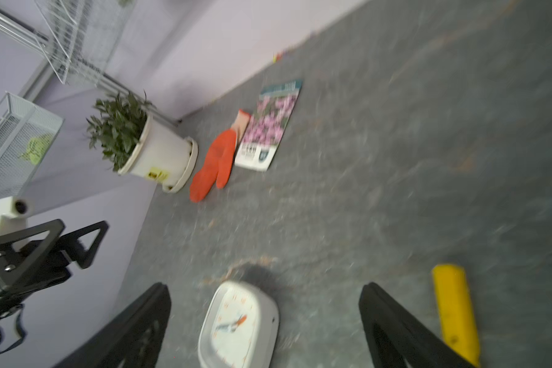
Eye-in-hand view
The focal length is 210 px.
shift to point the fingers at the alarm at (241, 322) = left by 3 cm, then down by 16 cm
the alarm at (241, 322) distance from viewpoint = 24 cm
